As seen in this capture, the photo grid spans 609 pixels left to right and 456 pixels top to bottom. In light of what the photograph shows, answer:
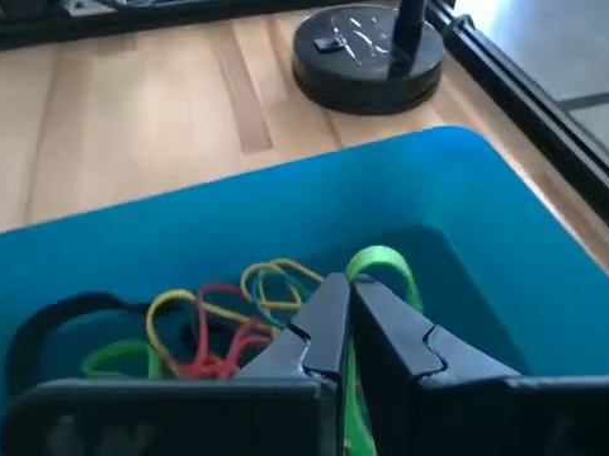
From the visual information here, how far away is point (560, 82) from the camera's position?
1.800m

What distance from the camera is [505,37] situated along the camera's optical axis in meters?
2.058

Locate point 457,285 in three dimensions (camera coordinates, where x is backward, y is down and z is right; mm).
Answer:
(-226, 32, 85)

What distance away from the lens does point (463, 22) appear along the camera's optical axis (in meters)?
0.372

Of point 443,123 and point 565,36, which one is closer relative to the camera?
point 443,123

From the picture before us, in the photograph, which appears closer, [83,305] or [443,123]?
[83,305]

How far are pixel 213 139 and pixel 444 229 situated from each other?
0.176 metres

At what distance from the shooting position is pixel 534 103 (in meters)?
0.304

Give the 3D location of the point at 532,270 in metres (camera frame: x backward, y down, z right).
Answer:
(-0.187, 0.020, 0.106)

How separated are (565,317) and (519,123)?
0.612 ft

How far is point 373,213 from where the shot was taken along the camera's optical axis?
233 millimetres

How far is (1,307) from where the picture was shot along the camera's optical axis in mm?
191

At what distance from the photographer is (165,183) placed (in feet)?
0.921

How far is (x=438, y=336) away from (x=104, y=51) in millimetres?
421

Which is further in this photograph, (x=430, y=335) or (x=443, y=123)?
(x=443, y=123)

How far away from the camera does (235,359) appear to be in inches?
6.84

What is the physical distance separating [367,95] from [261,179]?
0.157 meters
